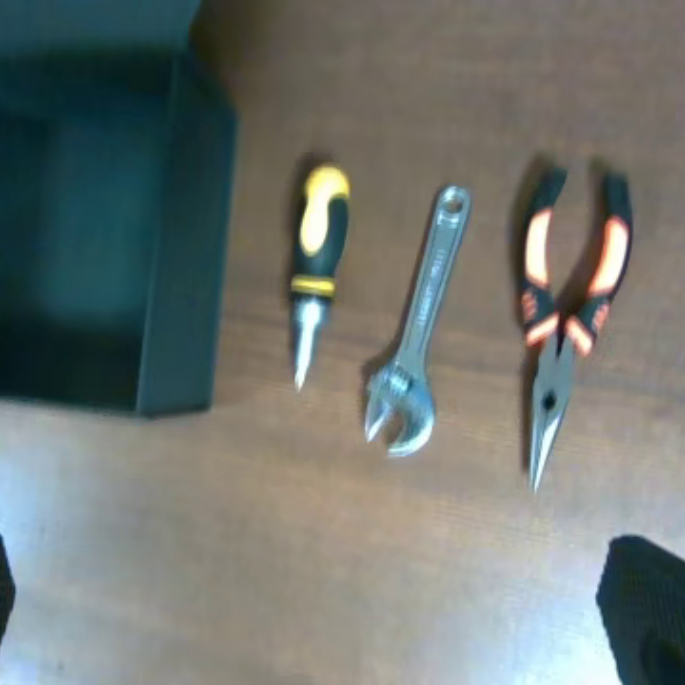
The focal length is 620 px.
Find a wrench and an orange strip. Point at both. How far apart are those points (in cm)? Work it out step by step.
Wrench: pixel (400, 396), depth ≈ 34.2 cm
Orange strip: pixel (611, 263), depth ≈ 31.1 cm
Offset across the image ≈ 12.4 cm
Depth offset = 34.2 - 31.1 = 3.1 cm
Distance = sqrt(offset across the image^2 + depth offset^2) = sqrt(12.4^2 + 3.1^2) = 12.8 cm
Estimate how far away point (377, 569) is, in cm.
34.4
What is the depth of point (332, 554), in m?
0.35
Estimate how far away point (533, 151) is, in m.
0.34
